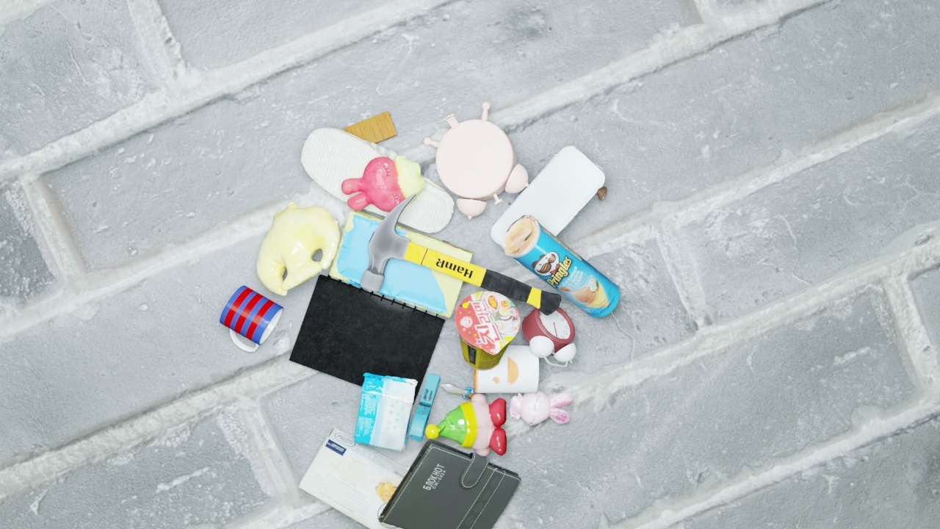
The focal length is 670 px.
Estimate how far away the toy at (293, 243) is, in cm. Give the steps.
Endpoints: (318, 206), (277, 294)
True span: about 16.2 cm
Span in pixels = sqrt((318 - 277)^2 + (294 - 206)^2) = 97 px
Distance from the camera = focal length * true span / span in pixels = 670 * 16.2 / 97 = 111.9 cm
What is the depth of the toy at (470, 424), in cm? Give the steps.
Endpoints: (424, 432), (505, 432)
True span: about 13.8 cm
Span in pixels = 505 - 424 = 81 px
Distance from the camera = focal length * true span / span in pixels = 670 * 13.8 / 81 = 114.1 cm
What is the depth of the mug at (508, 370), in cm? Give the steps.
Endpoints: (473, 370), (539, 370)
True span: about 11.2 cm
Span in pixels = 539 - 473 = 66 px
Distance from the camera = focal length * true span / span in pixels = 670 * 11.2 / 66 = 113.7 cm
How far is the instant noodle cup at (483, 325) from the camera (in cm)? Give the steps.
Endpoints: (487, 290), (487, 369)
True span: about 12.6 cm
Span in pixels = 369 - 290 = 79 px
Distance from the camera = focal length * true span / span in pixels = 670 * 12.6 / 79 = 106.9 cm
